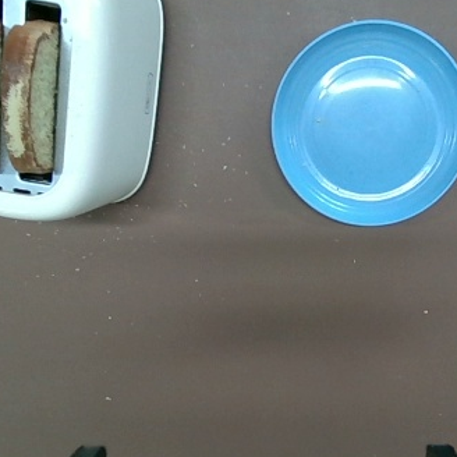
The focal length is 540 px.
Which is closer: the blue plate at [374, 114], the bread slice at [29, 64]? The closer one is the bread slice.
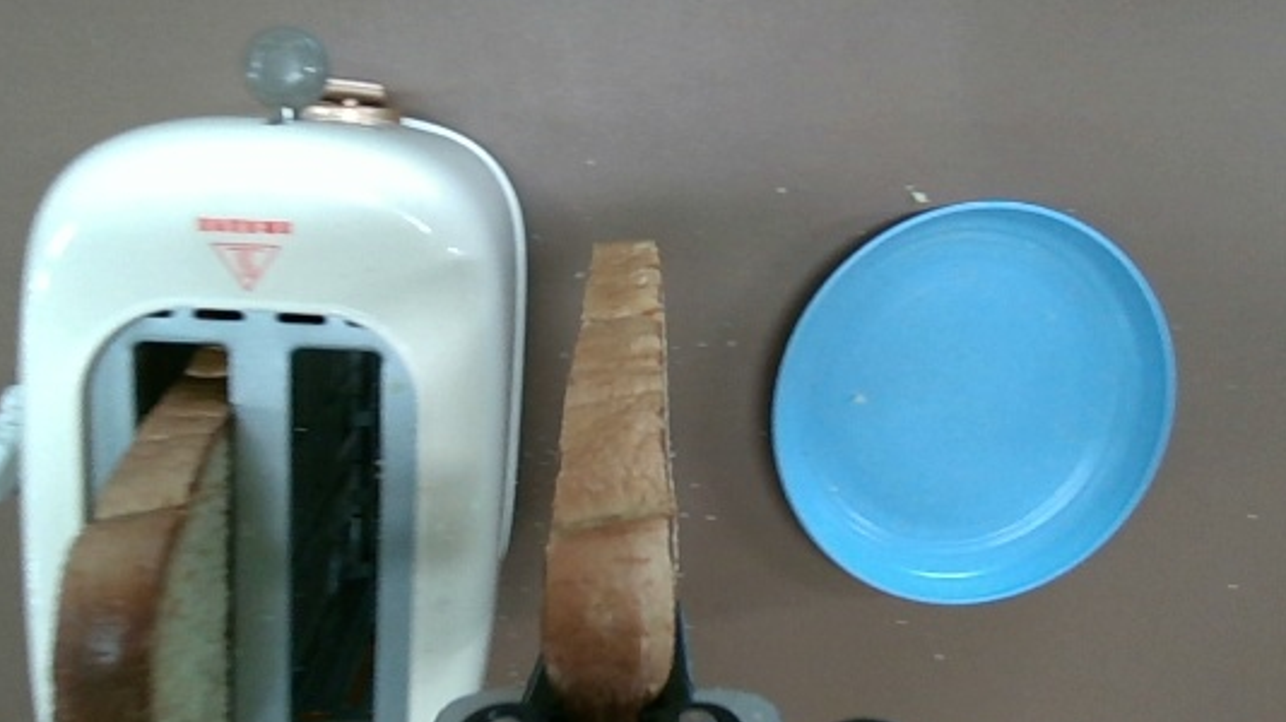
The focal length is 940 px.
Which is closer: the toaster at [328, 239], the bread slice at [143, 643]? The closer one is the bread slice.
